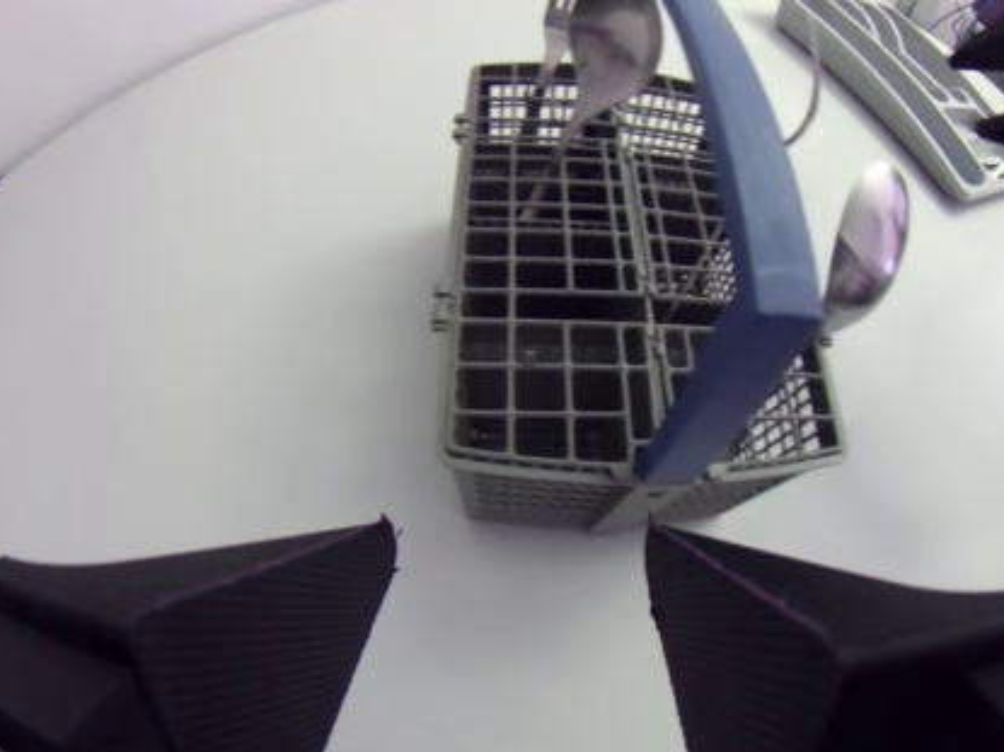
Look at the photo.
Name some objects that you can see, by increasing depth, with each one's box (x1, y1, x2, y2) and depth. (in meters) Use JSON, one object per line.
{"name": "metal spoon", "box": [820, 162, 910, 339], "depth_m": 0.170}
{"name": "metal spoon", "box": [523, 0, 663, 220], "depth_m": 0.175}

